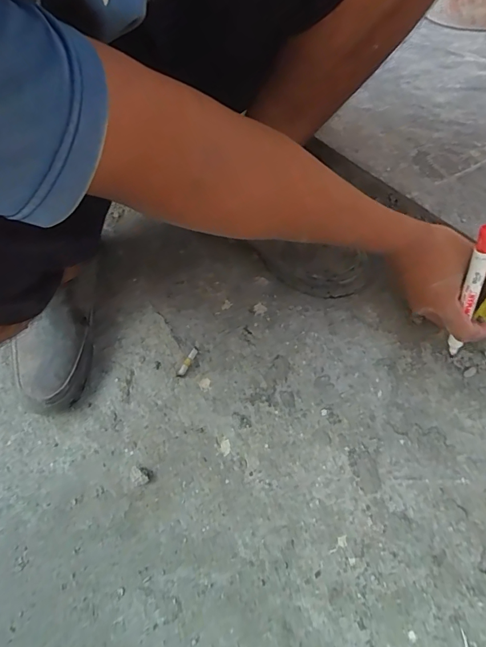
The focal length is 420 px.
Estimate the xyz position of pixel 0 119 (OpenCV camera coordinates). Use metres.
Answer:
(-0.098, -0.083, 0.166)

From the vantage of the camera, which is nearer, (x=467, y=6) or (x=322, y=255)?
(x=322, y=255)

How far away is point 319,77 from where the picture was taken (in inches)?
15.72

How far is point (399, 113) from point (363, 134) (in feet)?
0.286

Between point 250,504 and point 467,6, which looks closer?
point 250,504

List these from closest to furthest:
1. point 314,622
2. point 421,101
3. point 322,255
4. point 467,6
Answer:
point 314,622, point 322,255, point 421,101, point 467,6

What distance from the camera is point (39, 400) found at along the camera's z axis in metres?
0.499

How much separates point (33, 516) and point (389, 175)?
1.901 feet

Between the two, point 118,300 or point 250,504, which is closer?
point 250,504

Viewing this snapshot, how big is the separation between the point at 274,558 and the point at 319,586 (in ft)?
0.161

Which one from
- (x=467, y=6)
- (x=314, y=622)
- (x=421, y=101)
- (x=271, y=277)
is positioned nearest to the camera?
(x=314, y=622)

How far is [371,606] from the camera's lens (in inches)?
16.34

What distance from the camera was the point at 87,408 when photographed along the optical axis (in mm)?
534

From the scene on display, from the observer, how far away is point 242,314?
0.546 meters

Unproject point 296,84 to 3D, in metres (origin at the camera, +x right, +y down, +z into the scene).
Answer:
(0.052, -0.233, 0.401)

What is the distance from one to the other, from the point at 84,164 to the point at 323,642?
45.5 centimetres

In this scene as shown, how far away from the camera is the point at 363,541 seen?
0.443 m

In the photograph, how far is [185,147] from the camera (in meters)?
0.256

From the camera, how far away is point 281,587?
1.415 feet

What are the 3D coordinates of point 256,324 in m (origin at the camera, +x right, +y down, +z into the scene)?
(0.017, 0.000, 0.534)

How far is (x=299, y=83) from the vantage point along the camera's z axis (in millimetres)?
401

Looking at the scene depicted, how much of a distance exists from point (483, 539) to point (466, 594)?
5.9 cm

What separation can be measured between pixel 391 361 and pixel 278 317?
14.4 cm
